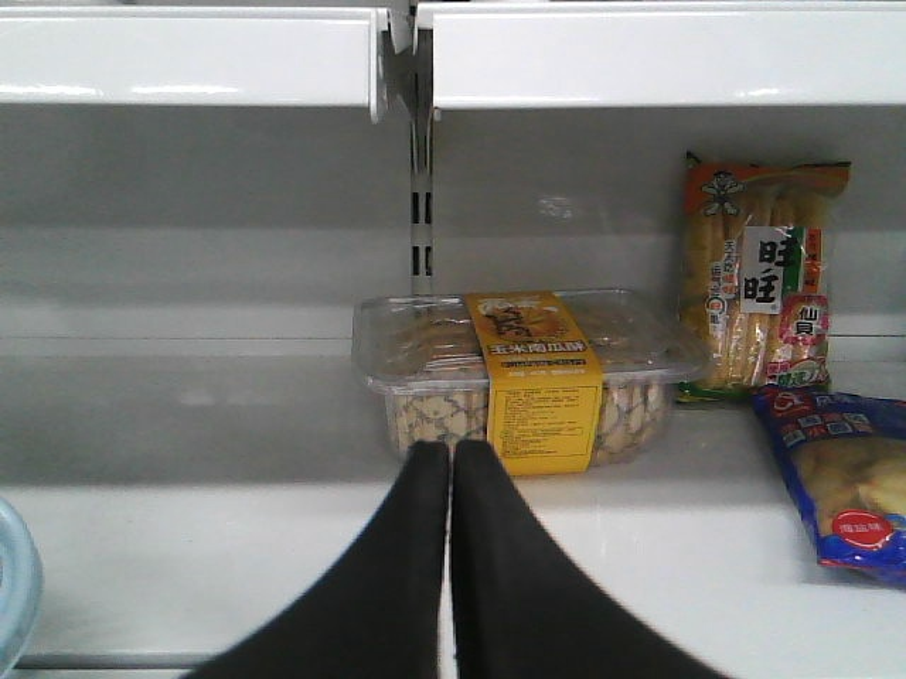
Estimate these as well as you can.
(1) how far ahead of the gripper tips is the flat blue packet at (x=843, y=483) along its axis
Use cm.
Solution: 25.9 cm.
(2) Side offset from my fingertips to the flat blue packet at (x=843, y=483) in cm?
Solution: Right: 24.0 cm.
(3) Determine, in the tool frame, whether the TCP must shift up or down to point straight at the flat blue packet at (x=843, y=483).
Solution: Down.
